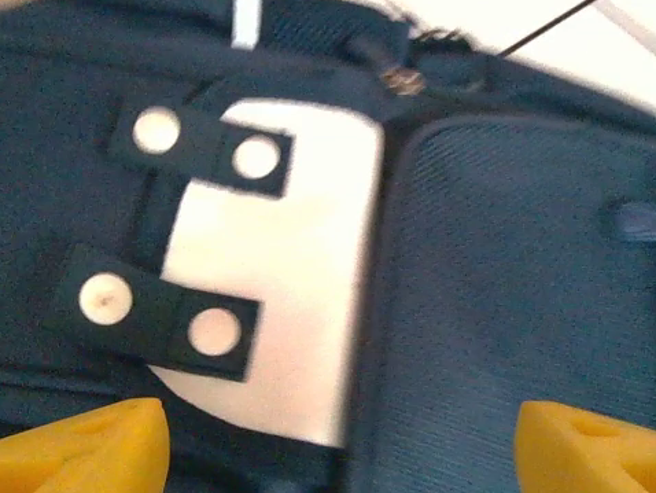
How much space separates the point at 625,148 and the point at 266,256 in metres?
0.133

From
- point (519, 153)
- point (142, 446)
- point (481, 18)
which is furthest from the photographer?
point (481, 18)

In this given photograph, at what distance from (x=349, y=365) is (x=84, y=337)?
0.246ft

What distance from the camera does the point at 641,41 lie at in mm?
305

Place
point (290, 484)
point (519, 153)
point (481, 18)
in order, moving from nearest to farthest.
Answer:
point (290, 484) → point (519, 153) → point (481, 18)

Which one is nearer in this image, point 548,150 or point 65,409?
point 65,409

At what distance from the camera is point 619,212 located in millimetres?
182

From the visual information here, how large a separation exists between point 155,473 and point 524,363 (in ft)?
0.362

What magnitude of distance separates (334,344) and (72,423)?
0.287 feet

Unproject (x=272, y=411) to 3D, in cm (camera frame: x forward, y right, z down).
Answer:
(15.1, -1.5, 4.5)

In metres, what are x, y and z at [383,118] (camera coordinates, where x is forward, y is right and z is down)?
(0.198, 0.020, -0.047)

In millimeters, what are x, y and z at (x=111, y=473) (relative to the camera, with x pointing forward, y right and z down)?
(73, -29, 30)

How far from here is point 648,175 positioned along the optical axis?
0.188 metres

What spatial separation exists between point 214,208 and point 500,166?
0.319 feet

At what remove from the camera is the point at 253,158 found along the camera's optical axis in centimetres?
18.2

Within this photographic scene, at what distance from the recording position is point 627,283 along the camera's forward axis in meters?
0.173

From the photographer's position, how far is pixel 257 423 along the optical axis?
149mm

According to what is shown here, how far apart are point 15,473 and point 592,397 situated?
0.147 metres

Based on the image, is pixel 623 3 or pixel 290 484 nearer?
pixel 290 484

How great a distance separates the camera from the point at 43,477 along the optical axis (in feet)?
0.237

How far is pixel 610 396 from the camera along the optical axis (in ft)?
0.521

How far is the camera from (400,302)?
0.162 m

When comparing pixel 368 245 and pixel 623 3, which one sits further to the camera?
pixel 623 3
